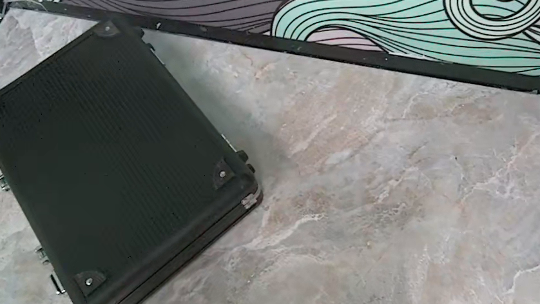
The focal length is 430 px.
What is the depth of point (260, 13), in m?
0.59
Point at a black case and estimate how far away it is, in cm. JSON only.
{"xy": [127, 179], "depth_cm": 46.0}
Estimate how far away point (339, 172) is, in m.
0.51
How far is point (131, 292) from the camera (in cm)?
43.2
